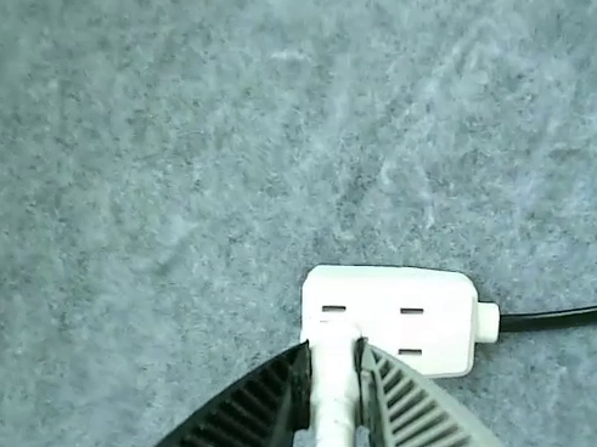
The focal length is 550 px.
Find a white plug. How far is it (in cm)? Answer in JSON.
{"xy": [426, 317], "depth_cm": 15.4}
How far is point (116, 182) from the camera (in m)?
0.18
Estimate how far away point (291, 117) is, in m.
0.17
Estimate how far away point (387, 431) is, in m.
0.10
